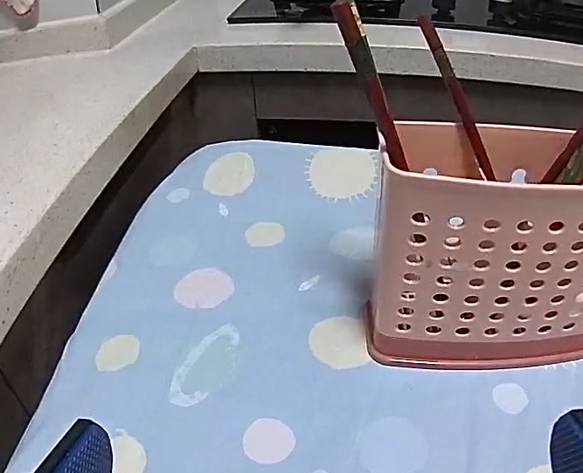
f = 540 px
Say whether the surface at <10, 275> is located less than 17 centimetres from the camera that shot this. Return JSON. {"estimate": false}
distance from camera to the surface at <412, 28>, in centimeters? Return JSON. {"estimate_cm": 73.1}
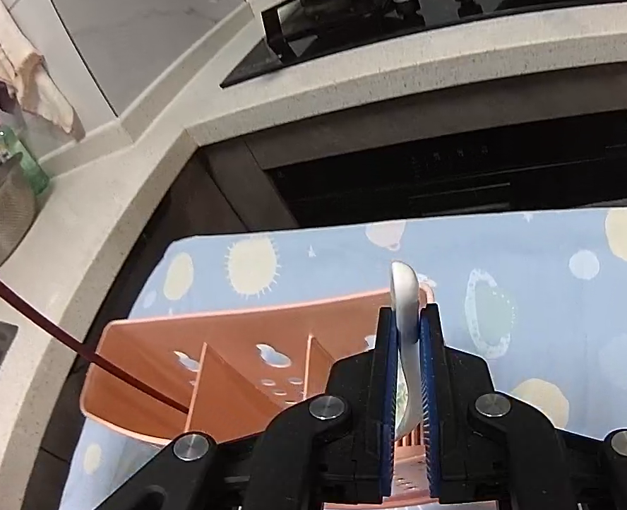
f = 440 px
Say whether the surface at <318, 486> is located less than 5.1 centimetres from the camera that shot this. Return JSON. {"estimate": false}
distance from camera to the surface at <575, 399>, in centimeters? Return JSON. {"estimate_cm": 22.8}
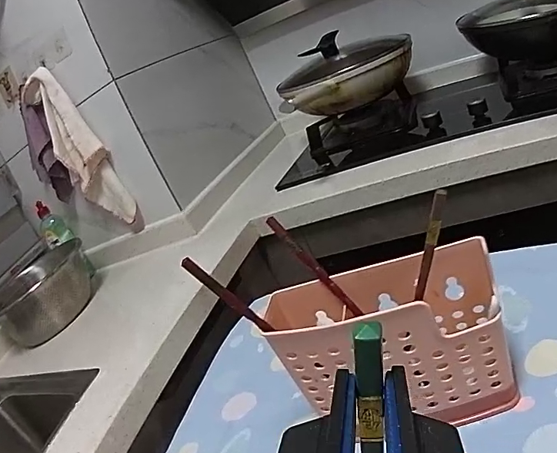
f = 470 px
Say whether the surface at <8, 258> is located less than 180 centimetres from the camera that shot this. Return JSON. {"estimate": true}
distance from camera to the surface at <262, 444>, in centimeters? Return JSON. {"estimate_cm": 45.0}
